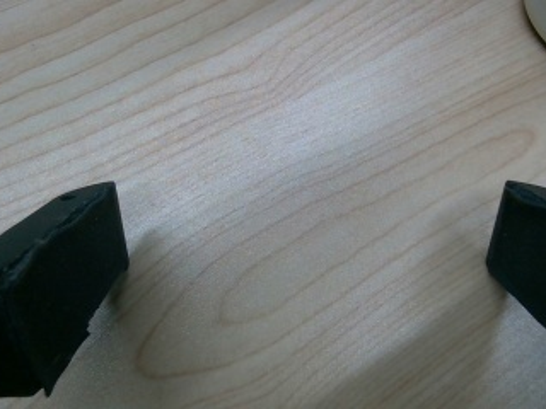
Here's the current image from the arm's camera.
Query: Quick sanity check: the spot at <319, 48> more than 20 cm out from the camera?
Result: nope
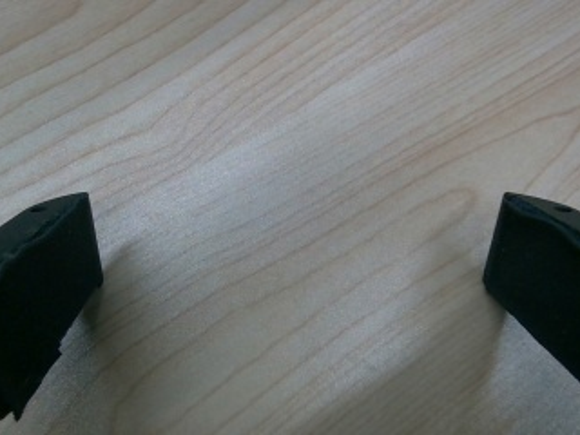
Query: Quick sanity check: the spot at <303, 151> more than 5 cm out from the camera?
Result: yep
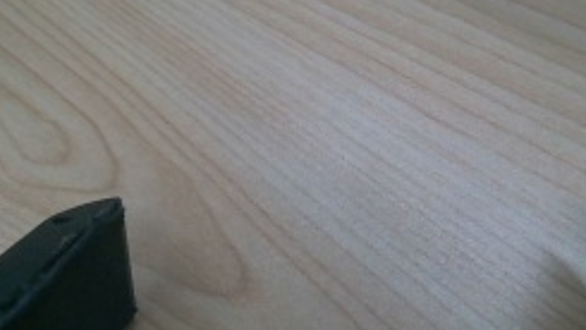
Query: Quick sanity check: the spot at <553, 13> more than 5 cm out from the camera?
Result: yep
